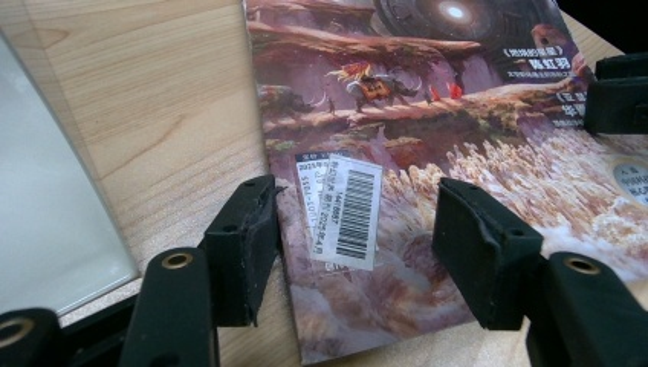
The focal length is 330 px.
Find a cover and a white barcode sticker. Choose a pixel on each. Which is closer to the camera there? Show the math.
Cover: pixel (419, 90), depth ≈ 15.0 cm
White barcode sticker: pixel (344, 231), depth ≈ 9.5 cm
Depths: 9.5 < 15.0
Closer: white barcode sticker
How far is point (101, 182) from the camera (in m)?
0.106
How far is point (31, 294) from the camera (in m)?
0.087
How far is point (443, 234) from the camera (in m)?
0.088
